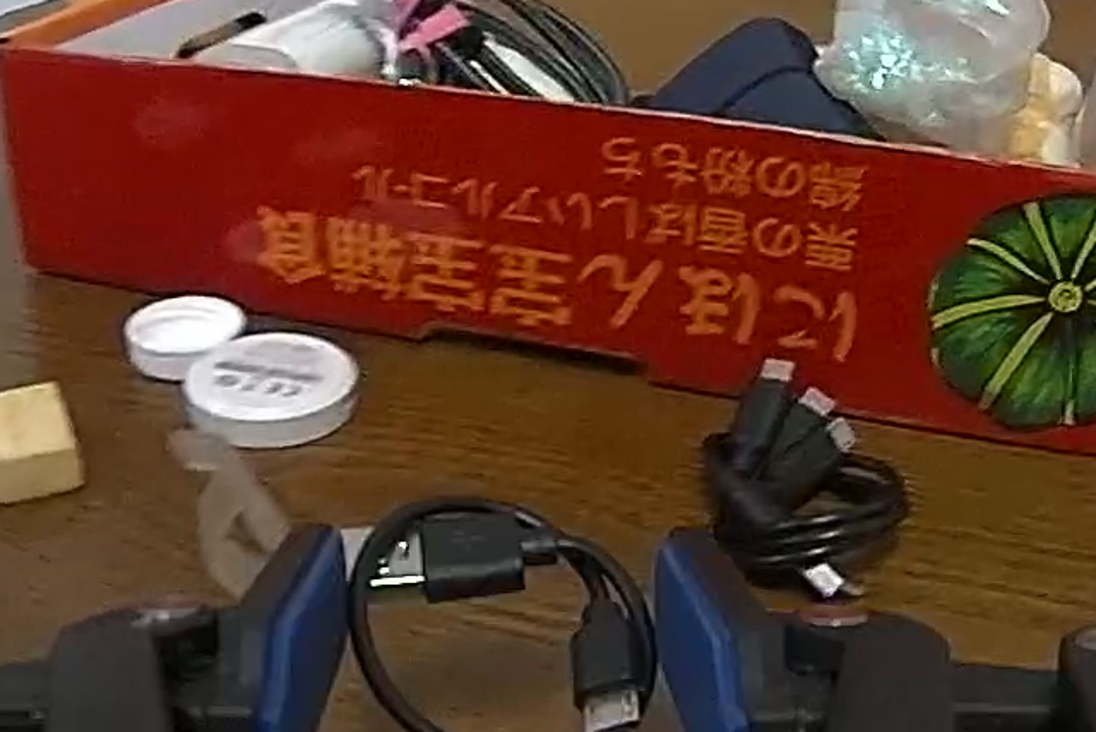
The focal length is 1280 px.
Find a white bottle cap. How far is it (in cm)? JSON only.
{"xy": [264, 391], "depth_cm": 28.8}
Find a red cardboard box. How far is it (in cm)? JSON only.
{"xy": [1035, 306], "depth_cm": 26.7}
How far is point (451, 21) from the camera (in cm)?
35.1
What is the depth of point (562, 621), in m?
0.230
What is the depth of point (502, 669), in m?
0.218
